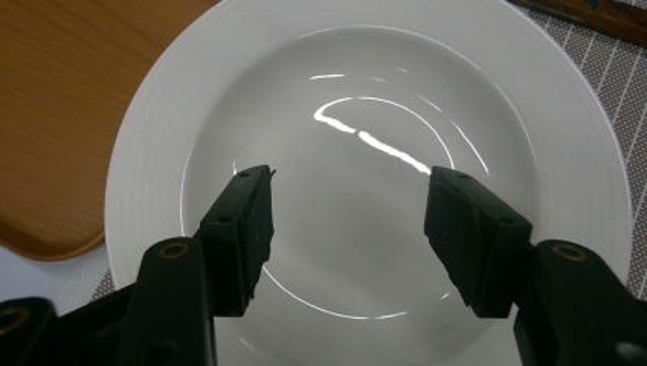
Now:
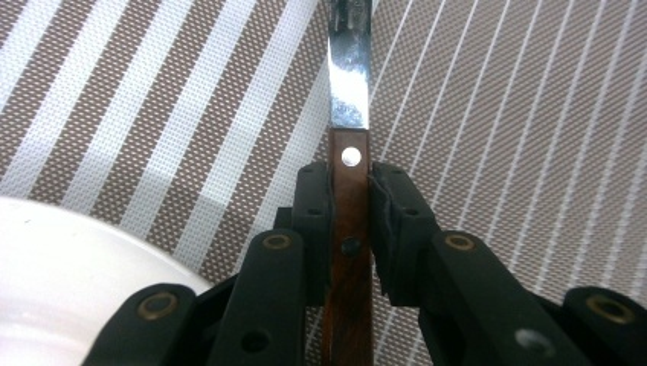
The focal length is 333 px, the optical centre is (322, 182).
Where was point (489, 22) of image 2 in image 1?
out of view
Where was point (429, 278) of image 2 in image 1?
on the gripper
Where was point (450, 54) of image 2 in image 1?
out of view
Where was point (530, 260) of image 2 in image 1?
out of view
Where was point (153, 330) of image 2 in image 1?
on the gripper
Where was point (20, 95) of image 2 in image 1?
out of view
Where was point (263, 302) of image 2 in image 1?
on the gripper
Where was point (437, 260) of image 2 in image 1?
on the gripper
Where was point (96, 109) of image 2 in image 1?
out of view
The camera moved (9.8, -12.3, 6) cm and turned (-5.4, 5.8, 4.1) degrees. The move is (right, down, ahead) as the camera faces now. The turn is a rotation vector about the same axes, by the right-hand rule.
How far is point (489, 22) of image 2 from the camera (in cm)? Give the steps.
In image 1: out of view, so can't triangulate
Depth ≈ 13.7 cm
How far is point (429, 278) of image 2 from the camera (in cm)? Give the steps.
In image 1: it moves with the camera, so can't triangulate
Depth ≈ 7.0 cm
